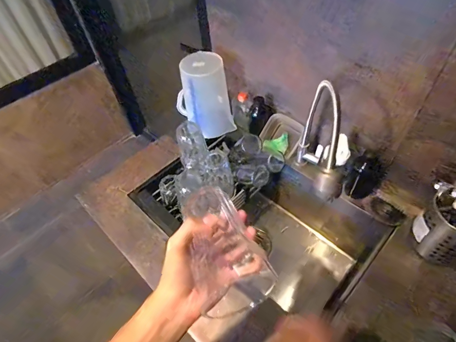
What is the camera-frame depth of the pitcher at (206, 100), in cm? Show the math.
Edge pixels: (193, 53), (211, 139)
Real size across the view ≈ 26.7 cm
Apparent size = √((211 − 193)² + (139 − 53)²) = 88 px
Focal length ≈ 290 px
Distance = focal length × real size ÷ apparent size = 290 × 26.7 ÷ 88 = 88.0 cm
